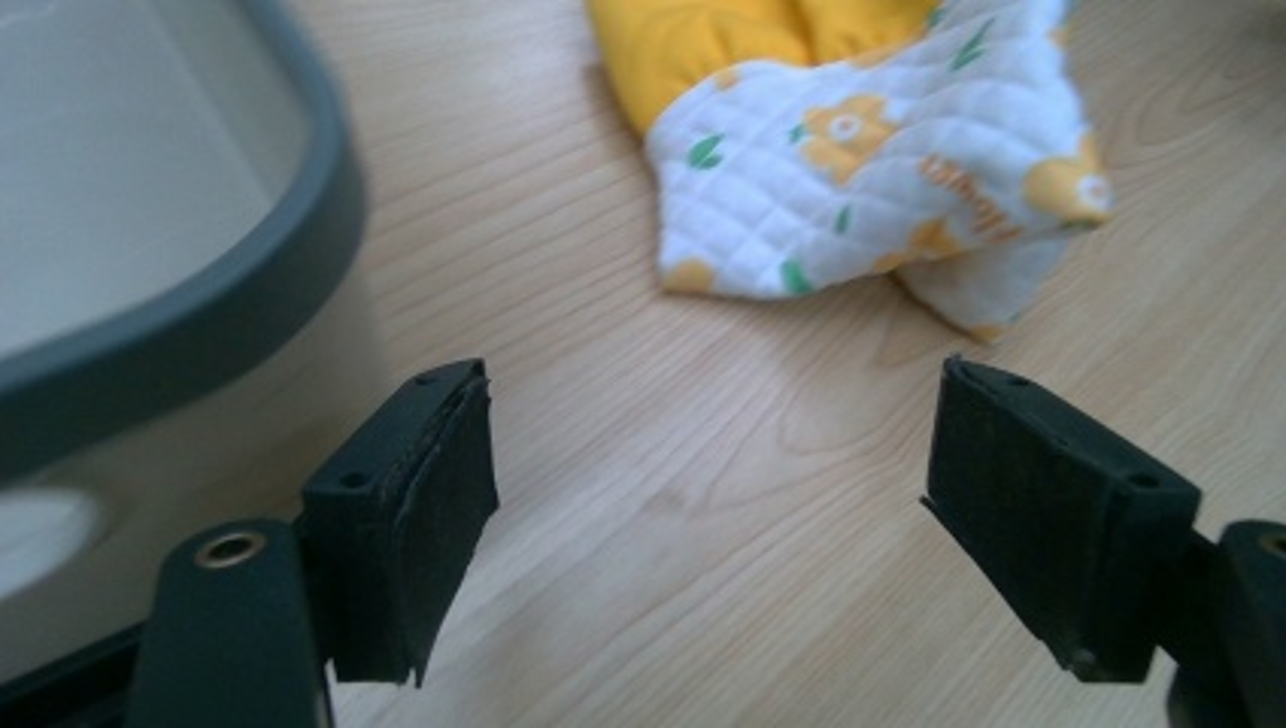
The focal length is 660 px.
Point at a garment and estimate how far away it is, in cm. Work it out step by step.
Pixel: (862, 156)
Edge pixels: (653, 171), (1105, 171)
Size in the image = 1105 − 653 = 452 px
Physical size ≈ 11.7 cm
Depth = focal length × physical size / size in the image = 660 × 11.7 / 452 = 17.1 cm
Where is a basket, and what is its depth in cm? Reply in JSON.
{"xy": [186, 289], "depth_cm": 7.5}
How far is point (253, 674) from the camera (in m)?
0.050
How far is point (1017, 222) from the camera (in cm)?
14.7
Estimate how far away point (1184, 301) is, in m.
0.225
